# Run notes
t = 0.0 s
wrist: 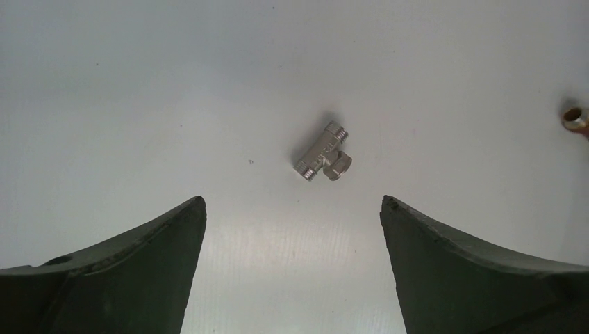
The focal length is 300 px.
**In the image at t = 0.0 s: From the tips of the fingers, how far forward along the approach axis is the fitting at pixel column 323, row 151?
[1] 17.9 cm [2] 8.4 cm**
[2]

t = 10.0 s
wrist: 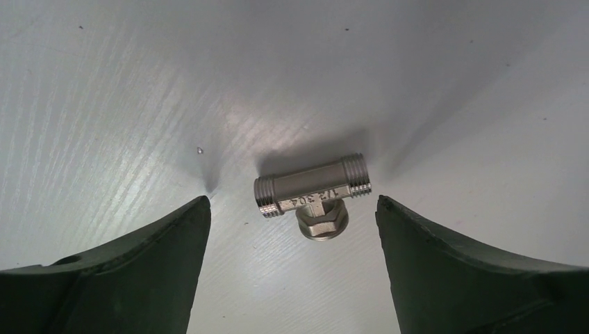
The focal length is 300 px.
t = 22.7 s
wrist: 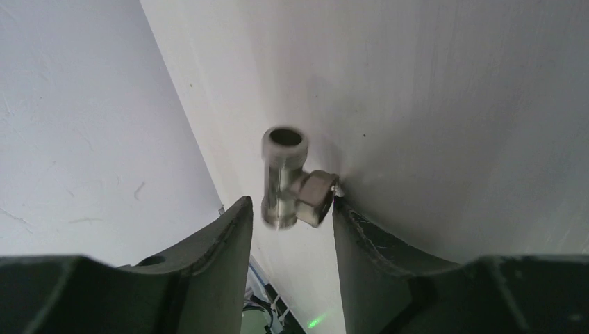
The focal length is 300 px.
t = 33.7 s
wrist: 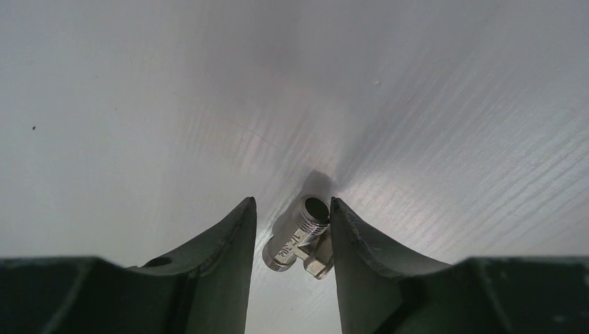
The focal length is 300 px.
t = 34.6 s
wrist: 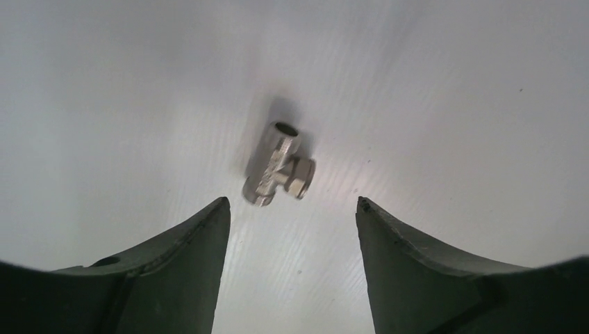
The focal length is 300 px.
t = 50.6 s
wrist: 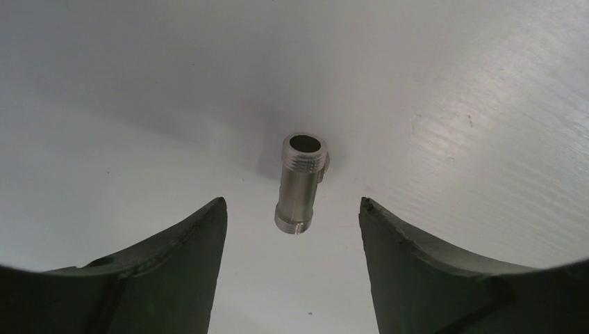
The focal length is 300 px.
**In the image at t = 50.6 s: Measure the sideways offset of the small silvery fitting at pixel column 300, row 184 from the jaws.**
0.4 cm to the right

